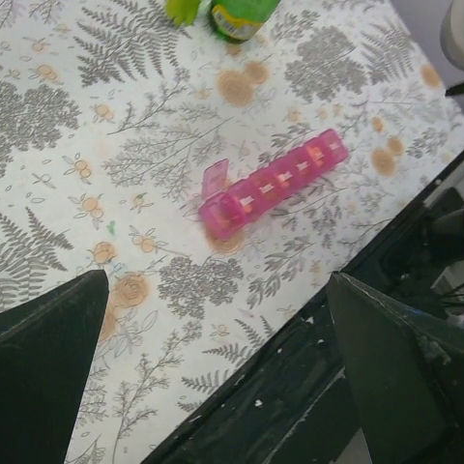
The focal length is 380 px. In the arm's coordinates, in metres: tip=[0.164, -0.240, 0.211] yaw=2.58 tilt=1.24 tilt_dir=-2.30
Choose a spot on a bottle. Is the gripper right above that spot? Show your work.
Bottle: at (236, 19)
Spot straight below the gripper: (120, 323)
Gap right in the image ≈ 0.082 m
Gap up in the image ≈ 0.316 m
Image right, in the arm's axes = (cos(yaw), sin(yaw)) = (cos(2.58), sin(2.58)) = (-0.846, 0.533)
Image up, in the arm's axes = (-sin(yaw), cos(yaw)) = (-0.533, -0.846)
Move = gap right · image right + gap up · image up = 0.082 · (-0.846, 0.533) + 0.316 · (-0.533, -0.846) = (-0.238, -0.224) m
Goal = tip + move = (0.164, -0.240) + (-0.238, -0.224) = (-0.074, -0.464) m
Distance to move = √((-0.238)² + (-0.224)²) = 0.327 m
Lined up (within 0.02 m)? 0.327 ≥ 0.02, so no
